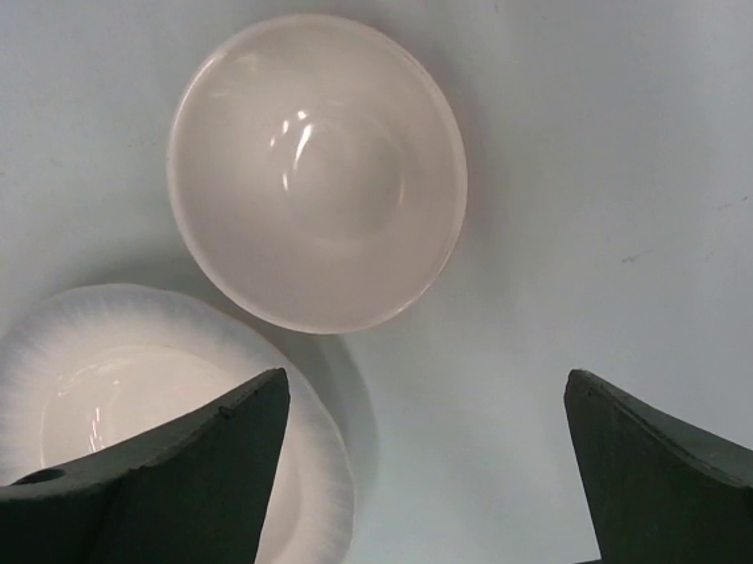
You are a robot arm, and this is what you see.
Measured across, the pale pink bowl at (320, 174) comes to 125 mm.
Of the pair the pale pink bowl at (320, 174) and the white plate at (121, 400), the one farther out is the white plate.
